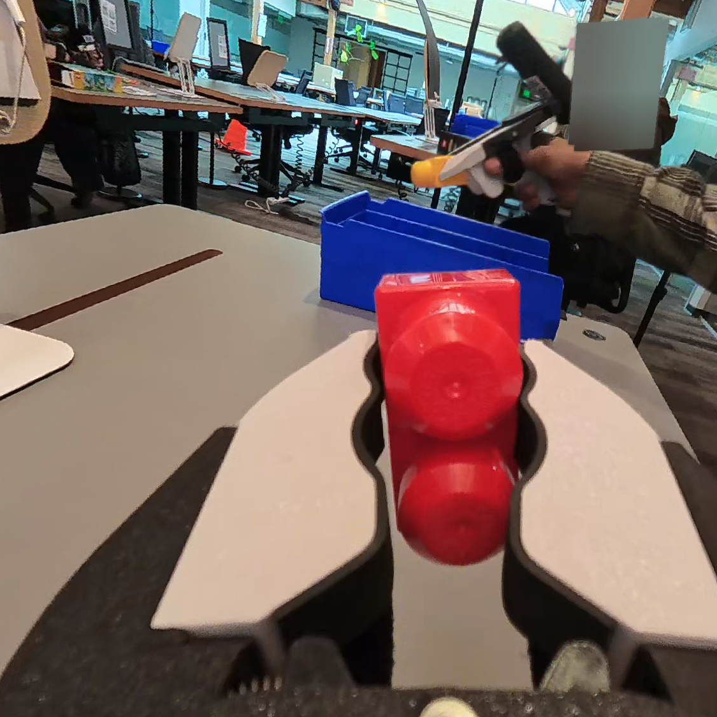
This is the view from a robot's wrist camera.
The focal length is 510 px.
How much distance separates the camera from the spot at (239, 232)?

0.825 m

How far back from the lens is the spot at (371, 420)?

0.099 m

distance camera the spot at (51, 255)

0.618 m

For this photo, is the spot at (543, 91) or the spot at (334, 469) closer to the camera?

The spot at (334, 469)

